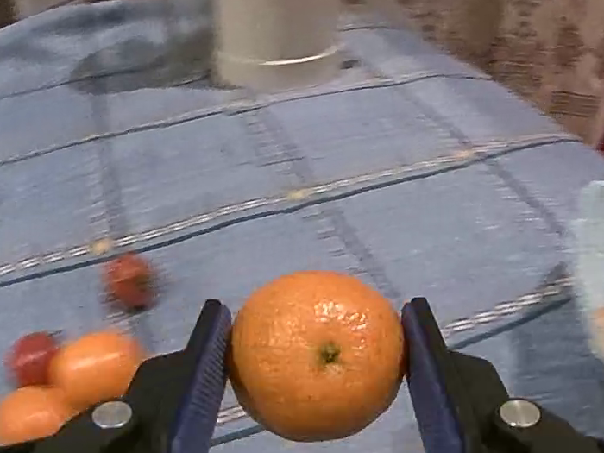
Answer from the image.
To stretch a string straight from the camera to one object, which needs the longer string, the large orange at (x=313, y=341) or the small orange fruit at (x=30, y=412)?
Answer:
The small orange fruit
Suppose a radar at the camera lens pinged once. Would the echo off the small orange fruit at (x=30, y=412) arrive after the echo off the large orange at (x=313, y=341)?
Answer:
Yes
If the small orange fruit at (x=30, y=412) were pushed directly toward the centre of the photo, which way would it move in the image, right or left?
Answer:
Right
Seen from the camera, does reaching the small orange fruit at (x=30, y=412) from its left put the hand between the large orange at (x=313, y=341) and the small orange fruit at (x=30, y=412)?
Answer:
No
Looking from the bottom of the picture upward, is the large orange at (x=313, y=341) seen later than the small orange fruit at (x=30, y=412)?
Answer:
Yes
